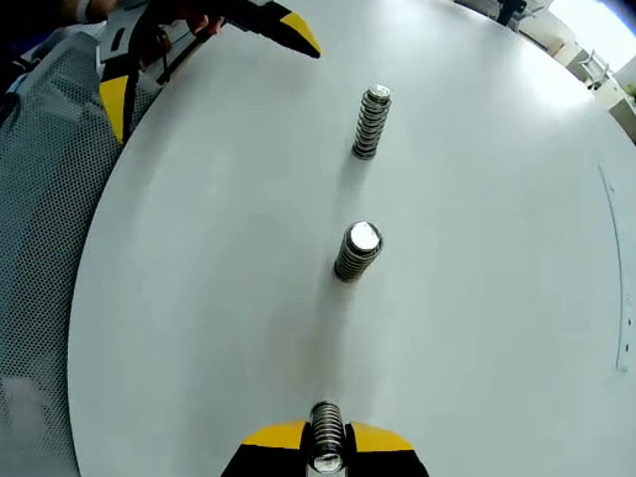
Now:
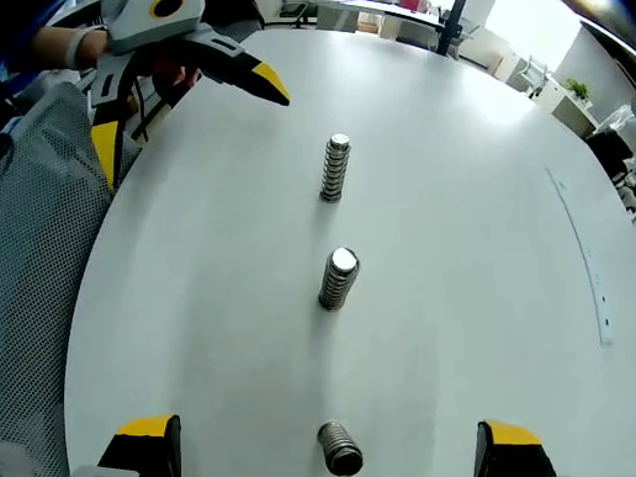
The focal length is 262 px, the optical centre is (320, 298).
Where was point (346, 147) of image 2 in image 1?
[387, 101]
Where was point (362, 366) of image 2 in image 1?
[371, 345]
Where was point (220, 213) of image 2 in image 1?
[239, 163]
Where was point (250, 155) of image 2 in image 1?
[279, 103]
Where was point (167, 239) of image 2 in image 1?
[180, 188]
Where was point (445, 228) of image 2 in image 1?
[482, 209]
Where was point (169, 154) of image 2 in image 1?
[191, 98]
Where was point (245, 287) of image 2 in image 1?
[259, 246]
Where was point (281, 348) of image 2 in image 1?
[290, 314]
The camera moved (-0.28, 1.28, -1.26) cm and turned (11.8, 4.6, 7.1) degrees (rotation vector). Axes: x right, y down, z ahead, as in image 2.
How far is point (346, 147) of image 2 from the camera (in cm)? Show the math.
Same point in image 1: (387, 101)
Lens distortion: too large to triangulate
Depth ≈ 14.6 cm
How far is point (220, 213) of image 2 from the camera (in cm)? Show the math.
Same point in image 1: (239, 163)
Lens distortion: too large to triangulate
Depth ≈ 18.6 cm
